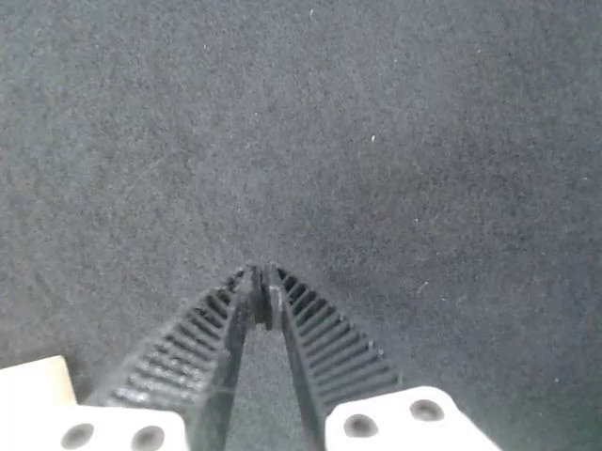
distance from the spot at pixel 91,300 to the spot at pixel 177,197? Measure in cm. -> It's about 4.7 cm.
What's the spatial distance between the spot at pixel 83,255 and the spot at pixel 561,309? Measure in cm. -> roughly 16.2 cm
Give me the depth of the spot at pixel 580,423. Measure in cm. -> The depth is 13.9 cm.
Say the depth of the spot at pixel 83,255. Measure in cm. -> The spot at pixel 83,255 sits about 15.1 cm away.
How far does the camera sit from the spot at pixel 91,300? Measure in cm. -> 15.1 cm from the camera.
